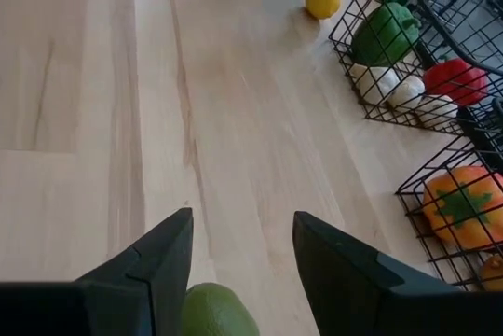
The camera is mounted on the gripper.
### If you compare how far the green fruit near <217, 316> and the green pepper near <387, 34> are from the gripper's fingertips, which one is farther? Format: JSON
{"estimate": "green pepper"}

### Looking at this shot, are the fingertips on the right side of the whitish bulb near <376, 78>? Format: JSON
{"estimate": false}

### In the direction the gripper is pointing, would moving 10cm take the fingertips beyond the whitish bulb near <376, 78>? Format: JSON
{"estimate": false}

